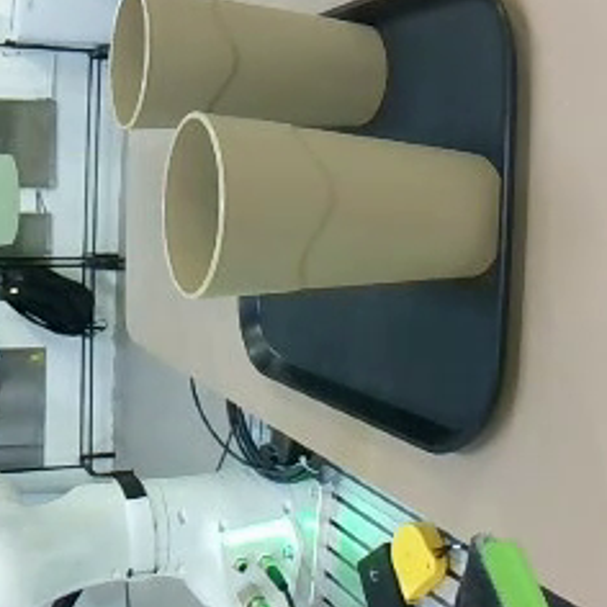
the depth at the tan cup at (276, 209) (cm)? Somewhere near 39.8 centimetres.
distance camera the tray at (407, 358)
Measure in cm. It's roughly 54.4 centimetres from the lens.
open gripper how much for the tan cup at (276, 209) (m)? Around 0.072 metres, I'd say.
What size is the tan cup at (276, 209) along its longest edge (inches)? About 6.6 inches, I think.
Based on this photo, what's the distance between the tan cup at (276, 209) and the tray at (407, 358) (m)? I get 0.187 metres.
